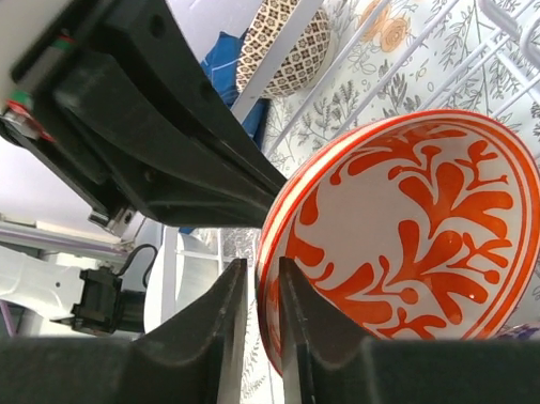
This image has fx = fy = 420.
The dish rack near (x=517, y=26) lies ahead of the gripper tips, along the gripper axis, by 142 millimeters.
The photo places the brown patterned bowl near (x=301, y=67) at a depth of 362 millimeters.
The sideways correction needed to align the end effector with the dish rack near (x=517, y=26) is 137 millimeters right.
With respect to the gripper tips, the lateral displacement of the brown patterned bowl near (x=301, y=67) is 30 millimeters right.
